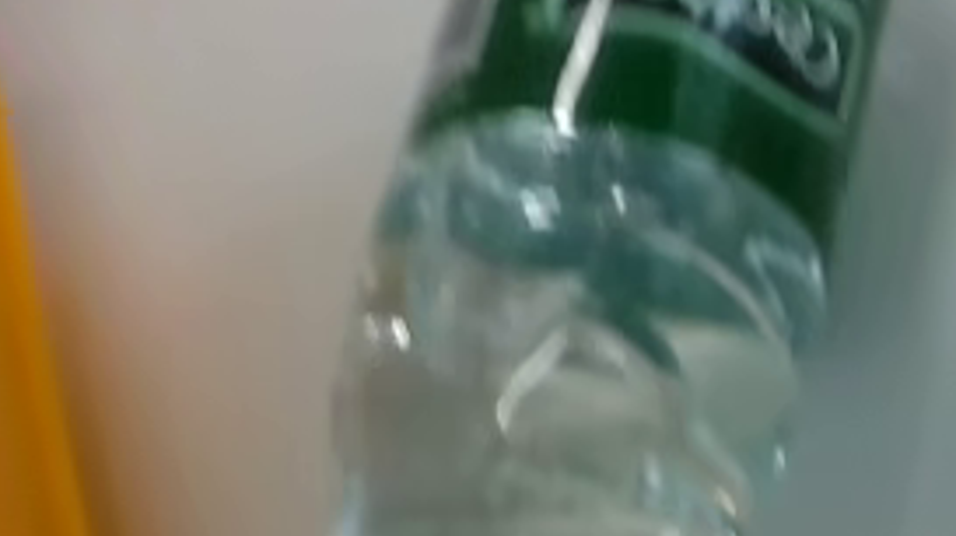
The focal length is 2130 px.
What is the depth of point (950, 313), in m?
0.30
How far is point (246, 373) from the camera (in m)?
0.34
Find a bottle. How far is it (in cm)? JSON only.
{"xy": [597, 271], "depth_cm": 25.3}
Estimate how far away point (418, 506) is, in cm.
25.0
